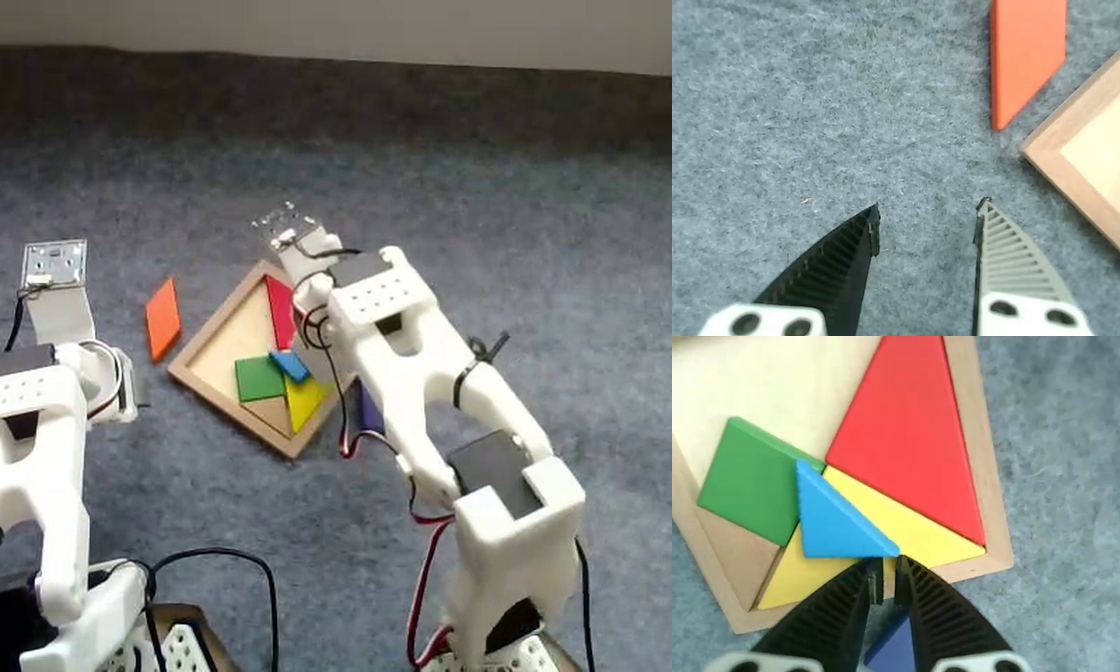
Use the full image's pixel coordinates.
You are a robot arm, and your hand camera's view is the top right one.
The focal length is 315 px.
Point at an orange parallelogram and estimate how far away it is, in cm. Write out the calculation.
Pixel: (1025, 49)
Edge pixels: (990, 65), (1061, 65)
Size in pixels = 1061 - 990 = 71 px
Physical size: about 2.5 cm
Depth = focal length * physical size / size in pixels = 315 * 2.5 / 71 = 11.1 cm
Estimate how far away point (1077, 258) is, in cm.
13.9
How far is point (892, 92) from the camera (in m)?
0.130
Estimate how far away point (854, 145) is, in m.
0.135
